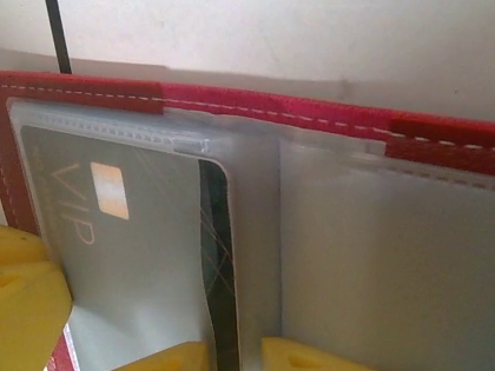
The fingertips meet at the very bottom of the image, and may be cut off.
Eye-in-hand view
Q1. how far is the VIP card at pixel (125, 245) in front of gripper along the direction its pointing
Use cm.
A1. 1.6 centimeters or so.

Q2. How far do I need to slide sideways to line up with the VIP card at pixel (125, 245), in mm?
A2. That's 23 millimeters left.

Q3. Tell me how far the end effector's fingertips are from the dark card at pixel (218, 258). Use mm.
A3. Looks like 24 millimeters.

